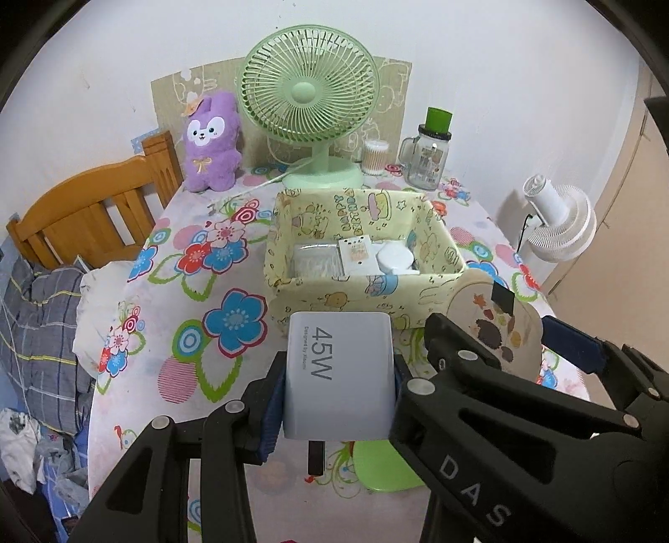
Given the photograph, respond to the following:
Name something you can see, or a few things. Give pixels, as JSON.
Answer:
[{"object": "orange wooden slatted chair", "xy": [79, 216]}]

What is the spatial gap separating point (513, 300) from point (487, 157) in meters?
0.708

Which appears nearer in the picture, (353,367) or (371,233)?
(353,367)

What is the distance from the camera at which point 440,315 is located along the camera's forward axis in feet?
0.363

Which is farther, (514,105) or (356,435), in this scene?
(514,105)

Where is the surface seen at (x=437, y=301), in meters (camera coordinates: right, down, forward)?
(0.103, 0.010, 0.252)

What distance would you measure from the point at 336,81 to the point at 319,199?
7.09 inches

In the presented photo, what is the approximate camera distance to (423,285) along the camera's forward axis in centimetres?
22.6

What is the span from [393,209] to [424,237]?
5.7 centimetres

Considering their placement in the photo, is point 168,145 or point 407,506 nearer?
point 407,506

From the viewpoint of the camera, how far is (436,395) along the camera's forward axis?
64 mm

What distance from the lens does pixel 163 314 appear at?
291 mm

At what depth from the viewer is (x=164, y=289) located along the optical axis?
31.8 cm

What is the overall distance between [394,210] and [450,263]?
0.388 ft

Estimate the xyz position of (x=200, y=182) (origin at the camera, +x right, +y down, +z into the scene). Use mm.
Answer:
(-294, -236, 459)

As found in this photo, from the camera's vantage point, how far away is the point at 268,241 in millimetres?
240

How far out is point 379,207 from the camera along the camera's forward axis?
328mm

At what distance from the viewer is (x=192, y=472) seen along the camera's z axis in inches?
7.09
